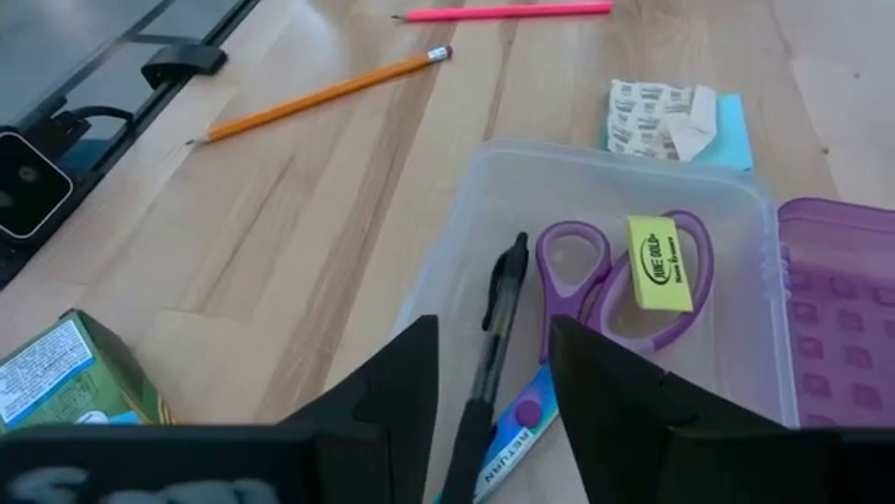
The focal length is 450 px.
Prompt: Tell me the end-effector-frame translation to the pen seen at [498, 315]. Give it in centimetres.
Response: Go 1.0 cm to the right, 3.7 cm down and 7.7 cm forward.

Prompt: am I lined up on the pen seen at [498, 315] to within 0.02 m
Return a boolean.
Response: False

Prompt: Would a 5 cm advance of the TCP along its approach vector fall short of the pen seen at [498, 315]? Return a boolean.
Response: True

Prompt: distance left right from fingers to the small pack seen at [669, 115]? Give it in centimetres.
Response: From here, 11.2 cm to the right.

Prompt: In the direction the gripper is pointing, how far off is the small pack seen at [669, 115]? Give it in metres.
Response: That'd be 0.167 m.

